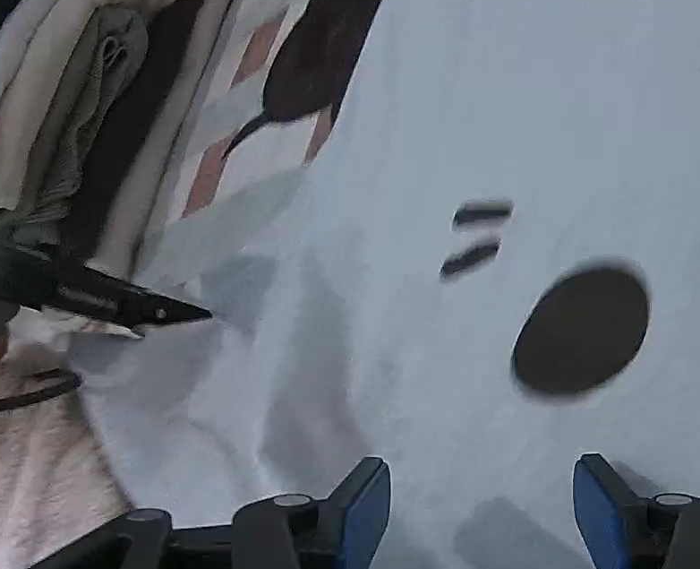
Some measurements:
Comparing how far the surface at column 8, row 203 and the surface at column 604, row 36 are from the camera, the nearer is the surface at column 604, row 36.
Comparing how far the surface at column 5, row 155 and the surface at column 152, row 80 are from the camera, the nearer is the surface at column 5, row 155.
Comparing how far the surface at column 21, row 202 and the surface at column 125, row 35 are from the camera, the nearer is the surface at column 21, row 202.
